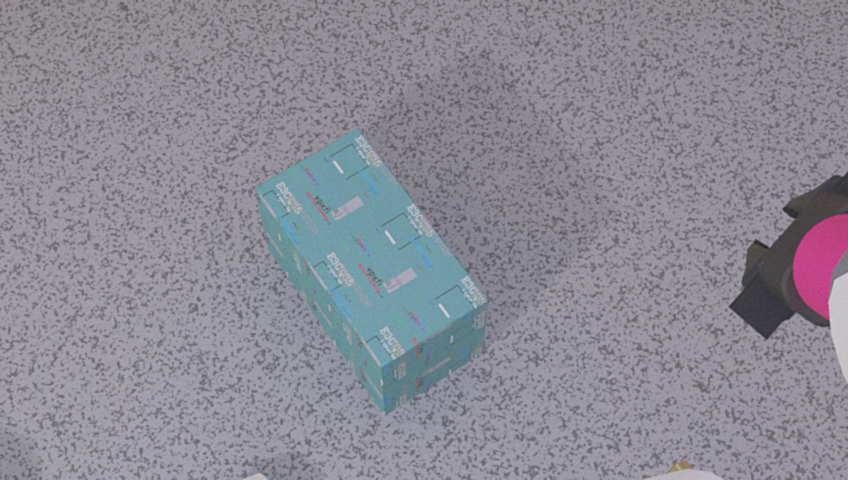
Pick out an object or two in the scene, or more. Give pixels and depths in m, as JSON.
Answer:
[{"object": "box", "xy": [372, 270], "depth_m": 0.797}]

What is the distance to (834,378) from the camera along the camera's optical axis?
0.857 meters

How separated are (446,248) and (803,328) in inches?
8.84

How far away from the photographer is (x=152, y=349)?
864 mm

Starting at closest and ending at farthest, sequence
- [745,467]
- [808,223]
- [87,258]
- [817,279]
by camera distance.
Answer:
[817,279] → [808,223] → [745,467] → [87,258]

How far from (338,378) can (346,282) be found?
8.5 centimetres

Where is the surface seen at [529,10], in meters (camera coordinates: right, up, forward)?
(0.068, 0.148, 0.964)

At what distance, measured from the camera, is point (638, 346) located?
86.5cm

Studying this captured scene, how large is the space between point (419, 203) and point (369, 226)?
0.330 feet

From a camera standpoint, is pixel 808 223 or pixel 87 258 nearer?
pixel 808 223

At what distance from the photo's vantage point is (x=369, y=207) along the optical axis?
32.02 inches

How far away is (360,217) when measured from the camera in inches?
31.92

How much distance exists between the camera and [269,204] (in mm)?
814

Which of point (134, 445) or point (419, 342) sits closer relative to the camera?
point (419, 342)

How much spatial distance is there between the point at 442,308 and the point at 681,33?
28.5 centimetres

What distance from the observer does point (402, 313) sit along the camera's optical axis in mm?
787

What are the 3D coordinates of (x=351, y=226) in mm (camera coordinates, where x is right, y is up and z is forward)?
(-39, 7, 808)

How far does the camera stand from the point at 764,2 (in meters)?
0.967
